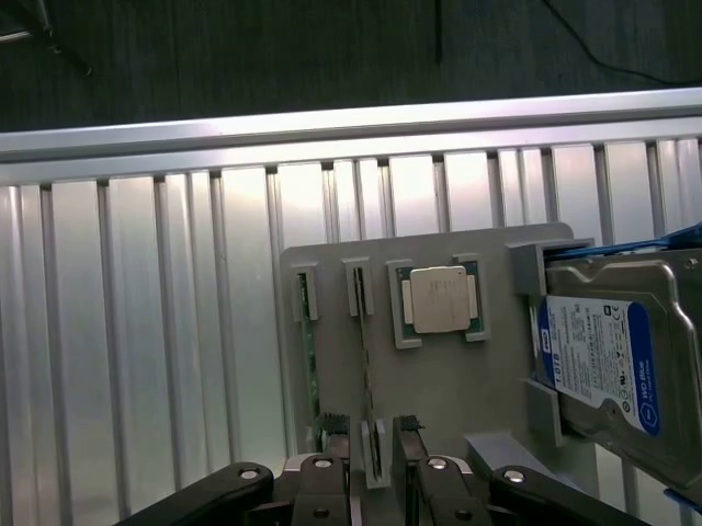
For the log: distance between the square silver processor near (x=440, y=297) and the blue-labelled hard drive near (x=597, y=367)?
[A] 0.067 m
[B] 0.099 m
B
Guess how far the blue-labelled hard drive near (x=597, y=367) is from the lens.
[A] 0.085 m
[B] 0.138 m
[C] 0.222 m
C
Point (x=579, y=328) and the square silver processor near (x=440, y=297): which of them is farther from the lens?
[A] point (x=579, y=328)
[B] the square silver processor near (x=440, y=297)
B
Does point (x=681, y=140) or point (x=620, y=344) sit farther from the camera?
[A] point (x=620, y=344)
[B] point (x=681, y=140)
B
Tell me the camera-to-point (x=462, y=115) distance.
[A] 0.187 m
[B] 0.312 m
B
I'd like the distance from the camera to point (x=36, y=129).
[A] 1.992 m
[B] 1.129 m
B
